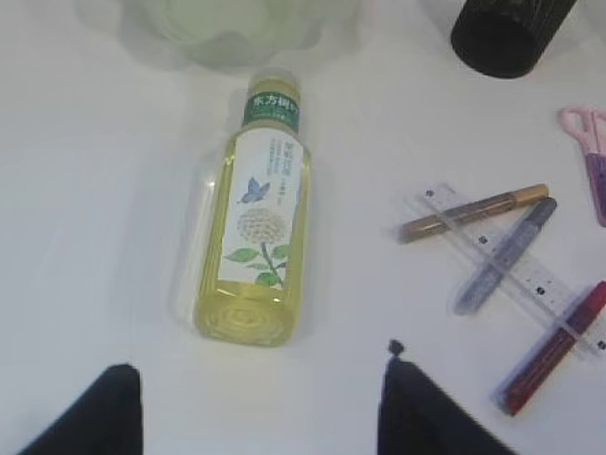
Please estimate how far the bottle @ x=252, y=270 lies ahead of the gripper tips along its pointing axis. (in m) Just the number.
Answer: 0.243
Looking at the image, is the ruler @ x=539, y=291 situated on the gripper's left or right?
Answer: right
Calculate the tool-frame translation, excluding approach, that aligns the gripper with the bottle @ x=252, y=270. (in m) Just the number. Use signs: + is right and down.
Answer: -0.002, 0.082
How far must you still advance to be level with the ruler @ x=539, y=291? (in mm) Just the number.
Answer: 315
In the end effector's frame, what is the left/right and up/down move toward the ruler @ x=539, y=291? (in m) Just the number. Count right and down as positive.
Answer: 0.192, 0.128
